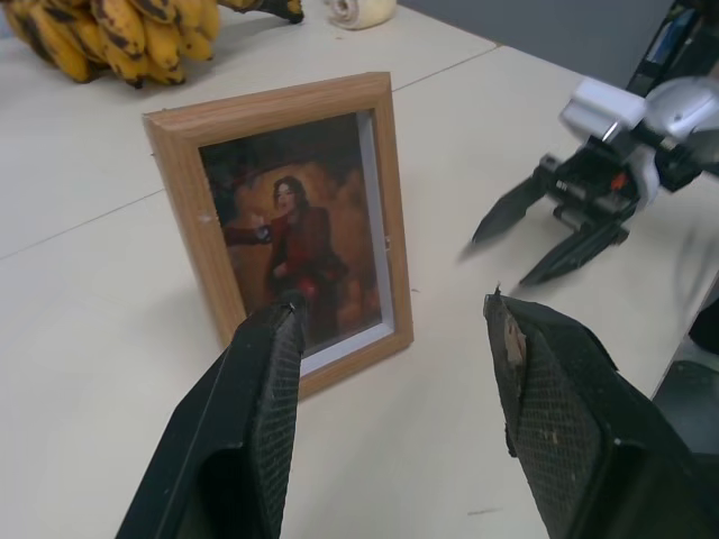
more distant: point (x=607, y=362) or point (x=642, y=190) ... point (x=642, y=190)
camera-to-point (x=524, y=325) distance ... 83 mm
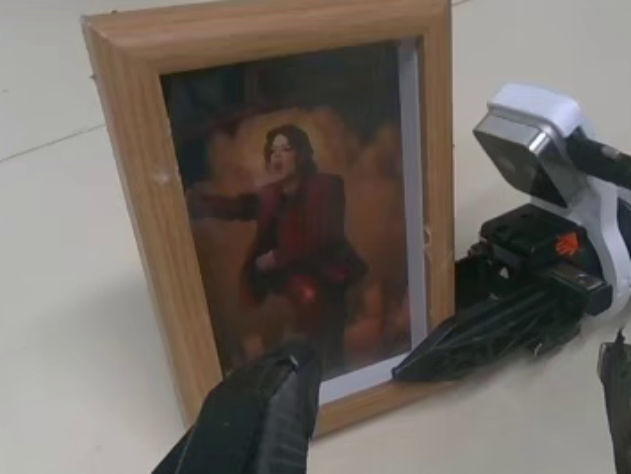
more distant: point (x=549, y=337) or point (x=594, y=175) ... point (x=549, y=337)
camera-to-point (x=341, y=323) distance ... 270 mm
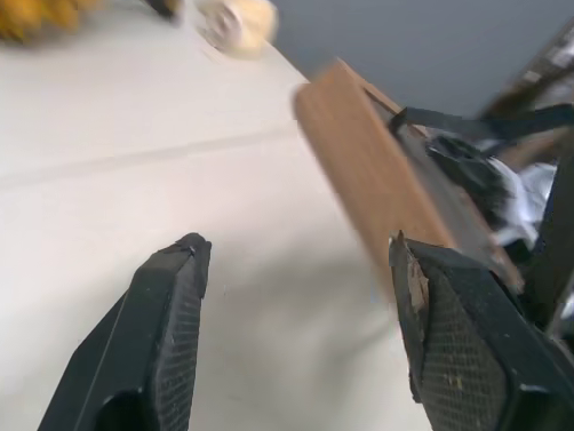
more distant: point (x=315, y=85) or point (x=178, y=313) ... point (x=315, y=85)
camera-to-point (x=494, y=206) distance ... 275 mm
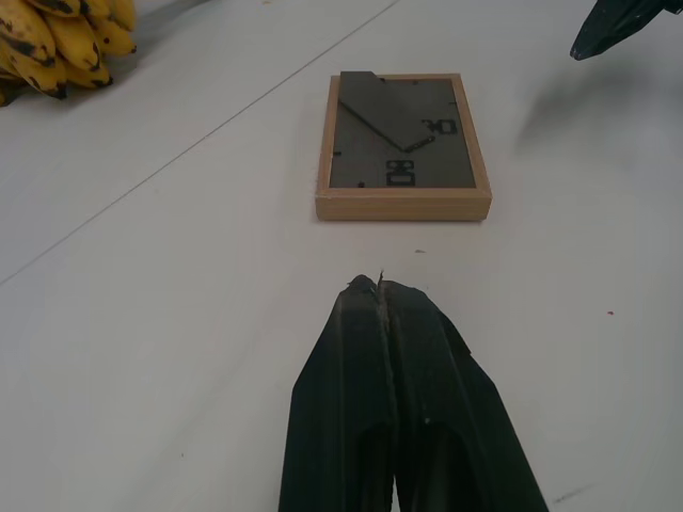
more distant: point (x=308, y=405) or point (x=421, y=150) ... point (x=421, y=150)
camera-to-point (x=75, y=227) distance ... 305 mm
